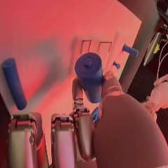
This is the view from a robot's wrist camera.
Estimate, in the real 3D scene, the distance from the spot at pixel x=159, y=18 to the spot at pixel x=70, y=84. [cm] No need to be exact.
66 cm

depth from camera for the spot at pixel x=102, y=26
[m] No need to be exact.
0.16 m

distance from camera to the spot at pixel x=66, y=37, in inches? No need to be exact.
5 in

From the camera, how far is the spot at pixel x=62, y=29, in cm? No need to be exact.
12 cm

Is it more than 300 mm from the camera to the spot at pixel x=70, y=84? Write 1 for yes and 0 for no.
0

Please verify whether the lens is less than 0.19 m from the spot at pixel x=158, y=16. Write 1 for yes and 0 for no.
0

